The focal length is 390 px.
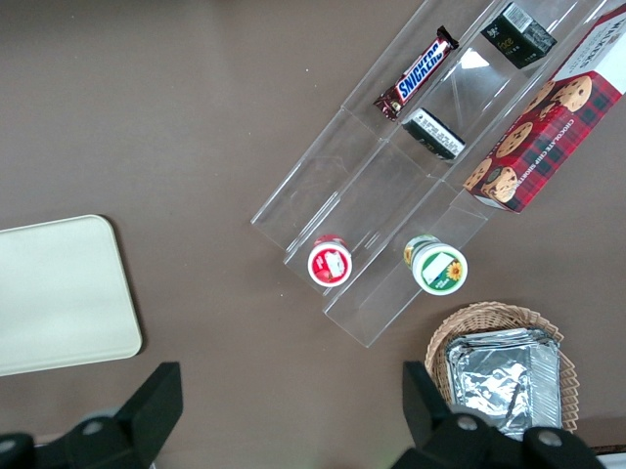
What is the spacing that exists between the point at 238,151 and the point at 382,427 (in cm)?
53.5

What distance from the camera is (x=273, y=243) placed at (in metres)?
0.641

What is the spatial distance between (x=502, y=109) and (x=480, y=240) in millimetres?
199

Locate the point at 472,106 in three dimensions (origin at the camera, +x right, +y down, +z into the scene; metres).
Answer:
(0.230, -0.188, 0.582)

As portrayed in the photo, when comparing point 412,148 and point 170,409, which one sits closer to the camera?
point 170,409

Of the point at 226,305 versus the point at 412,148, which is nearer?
the point at 412,148

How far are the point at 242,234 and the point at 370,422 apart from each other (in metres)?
0.399

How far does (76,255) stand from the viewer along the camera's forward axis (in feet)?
2.144

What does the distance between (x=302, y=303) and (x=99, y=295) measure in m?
0.349

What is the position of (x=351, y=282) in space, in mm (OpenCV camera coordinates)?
(50, 79, 596)

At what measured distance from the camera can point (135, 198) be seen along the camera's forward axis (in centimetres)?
63.3

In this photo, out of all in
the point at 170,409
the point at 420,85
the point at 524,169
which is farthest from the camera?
the point at 420,85

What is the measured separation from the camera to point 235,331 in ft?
2.190

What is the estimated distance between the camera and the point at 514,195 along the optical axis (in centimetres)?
38.8

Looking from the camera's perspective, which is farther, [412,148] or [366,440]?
[366,440]

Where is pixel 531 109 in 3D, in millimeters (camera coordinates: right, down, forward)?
(254, -146, 466)

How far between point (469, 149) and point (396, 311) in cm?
25.9

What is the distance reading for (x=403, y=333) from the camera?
658 mm

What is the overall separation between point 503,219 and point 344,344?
0.328m

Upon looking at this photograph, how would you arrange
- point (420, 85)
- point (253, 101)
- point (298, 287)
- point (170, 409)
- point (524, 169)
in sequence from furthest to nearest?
point (298, 287)
point (253, 101)
point (420, 85)
point (524, 169)
point (170, 409)

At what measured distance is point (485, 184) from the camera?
1.402 feet

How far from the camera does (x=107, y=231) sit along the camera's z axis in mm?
641

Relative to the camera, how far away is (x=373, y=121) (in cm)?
59.7
